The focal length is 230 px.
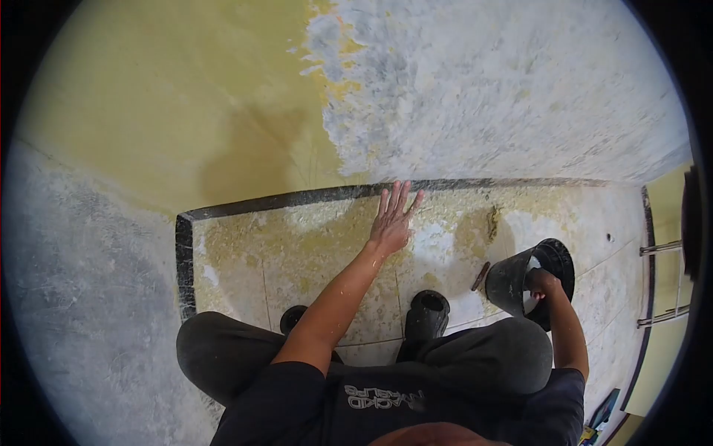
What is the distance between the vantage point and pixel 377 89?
0.842 ft

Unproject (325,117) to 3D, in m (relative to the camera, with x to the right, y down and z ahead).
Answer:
(-0.038, -0.155, 0.307)

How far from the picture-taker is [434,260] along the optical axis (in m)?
0.639

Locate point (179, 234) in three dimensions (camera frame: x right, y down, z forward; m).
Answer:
(-0.580, 0.035, 0.607)

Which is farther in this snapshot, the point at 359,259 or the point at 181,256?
the point at 181,256

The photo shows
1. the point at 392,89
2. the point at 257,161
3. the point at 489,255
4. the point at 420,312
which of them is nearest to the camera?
the point at 392,89

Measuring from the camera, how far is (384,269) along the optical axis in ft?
2.101

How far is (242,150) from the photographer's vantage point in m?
0.358

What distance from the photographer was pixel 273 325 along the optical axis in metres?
0.617

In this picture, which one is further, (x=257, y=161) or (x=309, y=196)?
(x=309, y=196)

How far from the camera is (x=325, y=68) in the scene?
21.4cm

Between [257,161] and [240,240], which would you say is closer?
[257,161]

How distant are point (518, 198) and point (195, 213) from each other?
3.693ft

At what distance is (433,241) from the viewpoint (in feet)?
2.130

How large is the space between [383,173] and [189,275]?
0.711 meters

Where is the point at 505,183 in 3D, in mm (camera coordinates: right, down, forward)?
(521, -136, 638)

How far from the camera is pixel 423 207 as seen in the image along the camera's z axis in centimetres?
66.1

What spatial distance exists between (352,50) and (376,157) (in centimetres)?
26.5

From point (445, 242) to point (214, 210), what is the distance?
0.731 meters

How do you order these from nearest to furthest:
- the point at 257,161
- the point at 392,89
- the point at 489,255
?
the point at 392,89, the point at 257,161, the point at 489,255

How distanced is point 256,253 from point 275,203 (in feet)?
0.552

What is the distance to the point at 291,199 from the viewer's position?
2.097ft

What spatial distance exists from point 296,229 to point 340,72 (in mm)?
509
